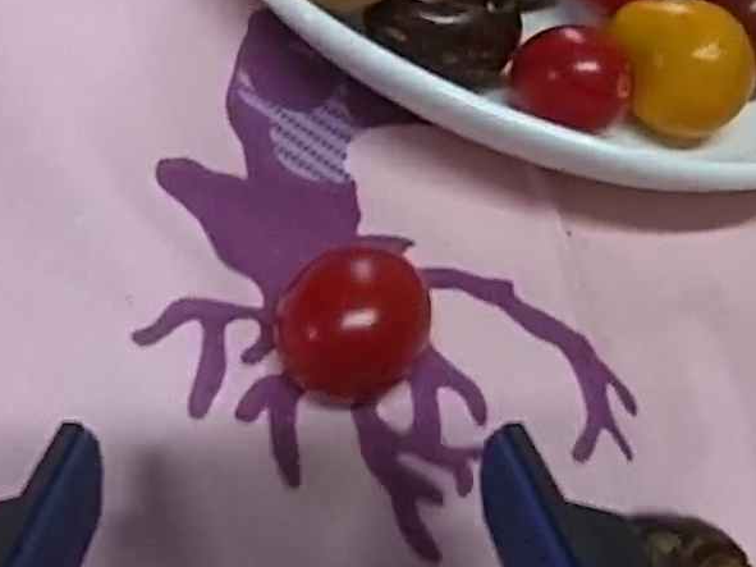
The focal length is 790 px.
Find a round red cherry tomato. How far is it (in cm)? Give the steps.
Location: (354, 323)
Edge pixels: (294, 383), (412, 265)
Size in the image = √((412 − 294)² + (383 − 265)²) = 167 px
Actual size ≈ 3.3 cm
Distance = focal length × actual size / size in the image = 790 × 3.3 / 167 = 15.6 cm
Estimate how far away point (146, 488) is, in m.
0.148
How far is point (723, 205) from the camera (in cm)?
19.6
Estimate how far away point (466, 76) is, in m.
0.190
